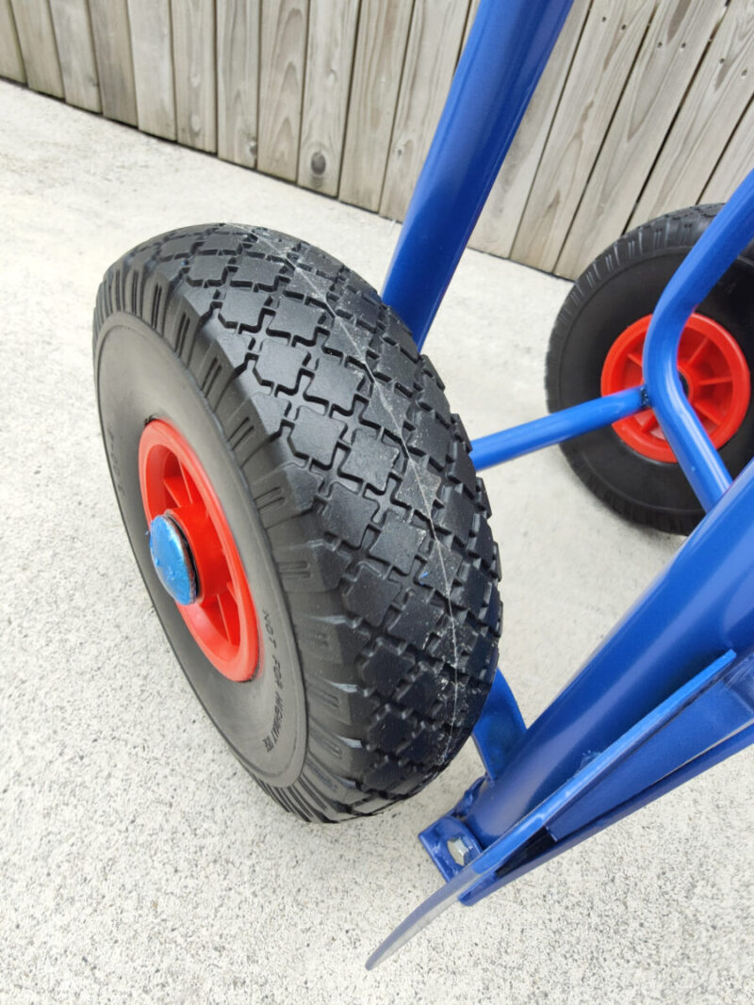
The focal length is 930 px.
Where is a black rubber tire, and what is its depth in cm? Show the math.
Position in the image: (311, 510)
Edge pixels: (206, 228), (416, 791)
Apparent size = √((416 − 206)² + (791 − 228)²) = 601 px
Real size ≈ 22.7 cm
Distance from the camera = focal length × real size / apparent size = 930 × 22.7 / 601 = 35.1 cm
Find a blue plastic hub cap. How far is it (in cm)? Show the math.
Position in the image: (172, 559)
Edge pixels: (156, 516), (187, 603)
Apparent size = √((187 − 156)² + (603 − 516)²) = 92 px
Real size ≈ 4.0 cm
Distance from the camera = focal length × real size / apparent size = 930 × 4.0 / 92 = 40.4 cm
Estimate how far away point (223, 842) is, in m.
0.470
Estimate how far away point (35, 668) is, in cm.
51.6
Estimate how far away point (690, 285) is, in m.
0.501
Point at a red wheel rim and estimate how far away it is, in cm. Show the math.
Position in the image: (205, 548)
Edge pixels: (155, 419), (247, 678)
Apparent size = √((247 − 155)² + (678 − 419)²) = 275 px
Real size ≈ 12.6 cm
Distance from the camera = focal length × real size / apparent size = 930 × 12.6 / 275 = 42.6 cm
